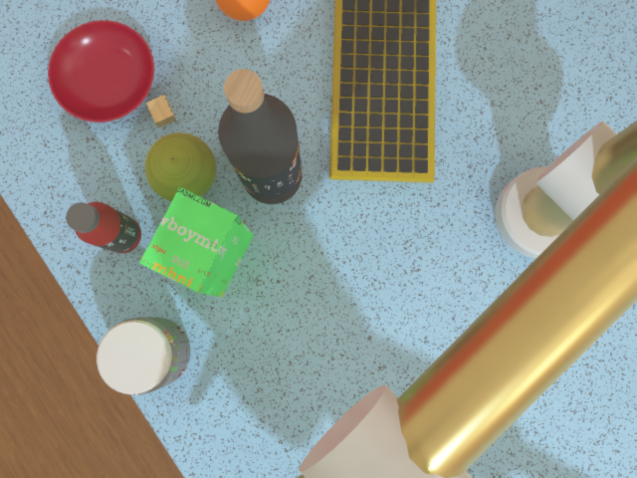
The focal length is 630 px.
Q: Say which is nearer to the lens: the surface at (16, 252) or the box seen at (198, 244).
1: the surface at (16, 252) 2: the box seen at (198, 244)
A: 2
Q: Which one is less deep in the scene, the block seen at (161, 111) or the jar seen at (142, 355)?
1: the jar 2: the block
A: 1
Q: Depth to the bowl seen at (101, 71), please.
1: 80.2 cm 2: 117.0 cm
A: 1
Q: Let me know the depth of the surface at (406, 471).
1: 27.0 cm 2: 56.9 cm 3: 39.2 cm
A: 3
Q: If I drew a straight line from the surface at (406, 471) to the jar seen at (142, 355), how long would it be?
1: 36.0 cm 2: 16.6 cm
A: 1
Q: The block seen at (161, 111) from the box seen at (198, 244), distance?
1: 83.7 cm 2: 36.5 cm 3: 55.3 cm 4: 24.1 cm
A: 4
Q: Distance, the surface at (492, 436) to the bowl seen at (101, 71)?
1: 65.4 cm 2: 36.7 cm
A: 1
